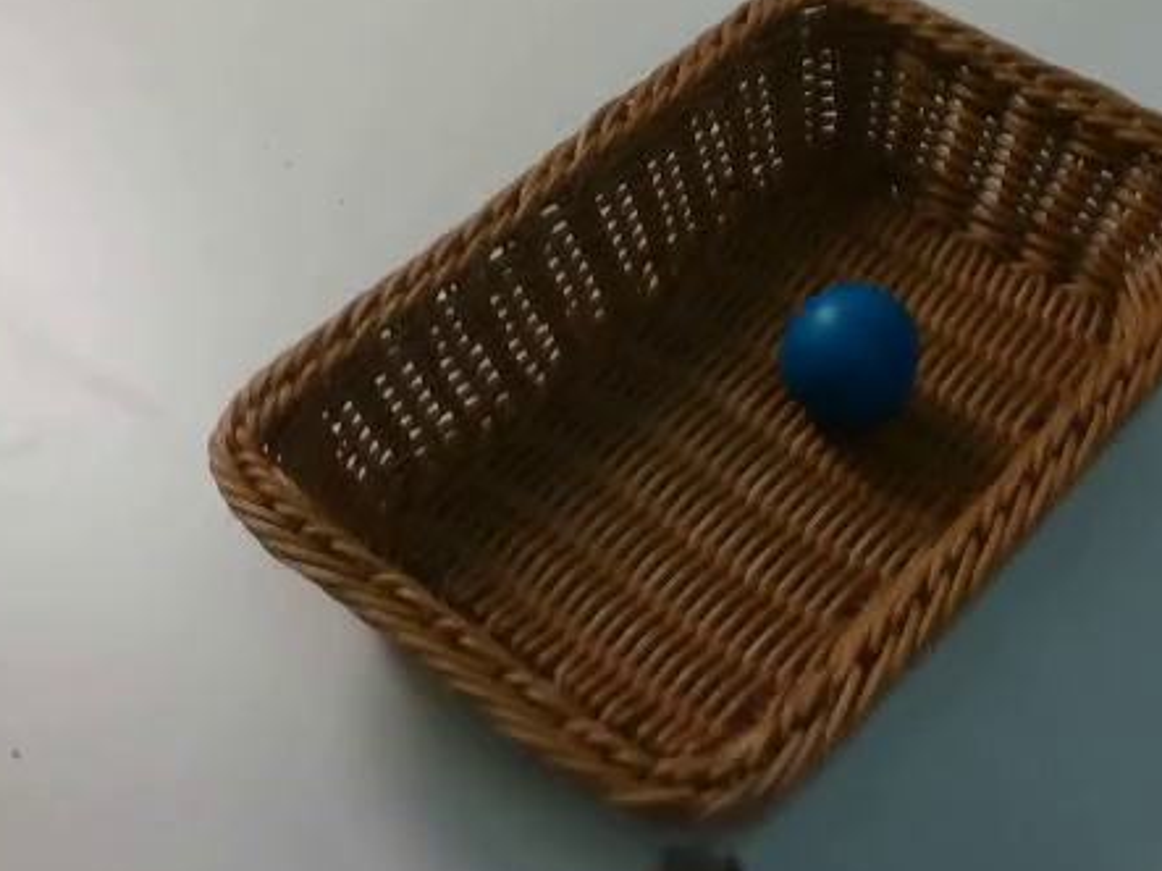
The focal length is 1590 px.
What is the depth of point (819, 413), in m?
0.51
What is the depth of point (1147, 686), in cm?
47.1
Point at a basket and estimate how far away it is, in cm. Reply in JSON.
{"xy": [536, 457], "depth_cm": 51.3}
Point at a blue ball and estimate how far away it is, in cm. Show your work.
Pixel: (851, 342)
Endpoints: (851, 284), (851, 434)
Apparent span = 434 - 284 = 150 px
Real span ≈ 4.7 cm
Distance from the camera = focal length · real span / apparent span = 1590 · 4.7 / 150 = 49.8 cm
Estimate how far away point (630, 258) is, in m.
0.54
